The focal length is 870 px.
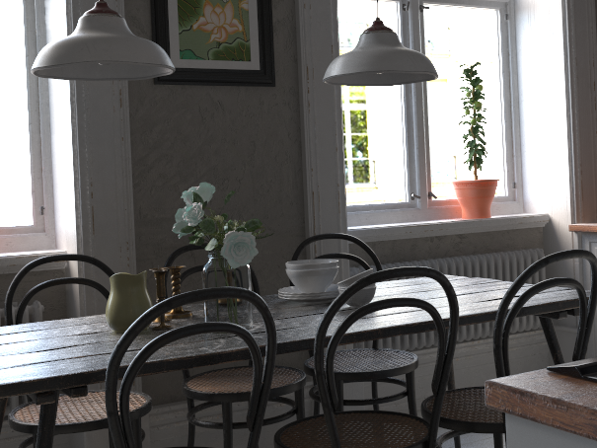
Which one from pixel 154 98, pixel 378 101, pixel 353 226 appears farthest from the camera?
pixel 378 101

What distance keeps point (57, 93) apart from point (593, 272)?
7.11 ft

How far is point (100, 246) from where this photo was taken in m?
3.34

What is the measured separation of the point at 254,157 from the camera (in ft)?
12.0

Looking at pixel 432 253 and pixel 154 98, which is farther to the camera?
pixel 432 253

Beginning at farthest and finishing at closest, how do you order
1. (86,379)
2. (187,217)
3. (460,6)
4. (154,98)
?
1. (460,6)
2. (154,98)
3. (187,217)
4. (86,379)

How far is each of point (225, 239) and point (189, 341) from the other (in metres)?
0.28

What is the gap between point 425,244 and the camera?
431 centimetres

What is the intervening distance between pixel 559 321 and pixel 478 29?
5.23m

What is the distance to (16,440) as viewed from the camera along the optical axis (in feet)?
11.3

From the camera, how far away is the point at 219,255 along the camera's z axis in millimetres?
2403

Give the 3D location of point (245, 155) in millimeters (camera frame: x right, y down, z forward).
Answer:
(-219, -284, 3628)

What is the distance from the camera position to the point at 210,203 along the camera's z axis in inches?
140

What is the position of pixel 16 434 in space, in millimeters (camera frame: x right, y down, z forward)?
(-1061, 793, 3433)

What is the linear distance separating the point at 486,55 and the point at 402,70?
6868 millimetres

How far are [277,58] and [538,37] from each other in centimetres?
167

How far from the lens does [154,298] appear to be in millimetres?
3469

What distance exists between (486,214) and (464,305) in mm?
1864

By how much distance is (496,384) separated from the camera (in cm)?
113

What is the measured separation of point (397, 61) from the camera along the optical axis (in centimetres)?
265

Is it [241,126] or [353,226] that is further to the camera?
[353,226]

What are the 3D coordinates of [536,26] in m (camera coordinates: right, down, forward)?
(1.28, -1.07, 4.59)

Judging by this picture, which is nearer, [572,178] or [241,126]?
[241,126]
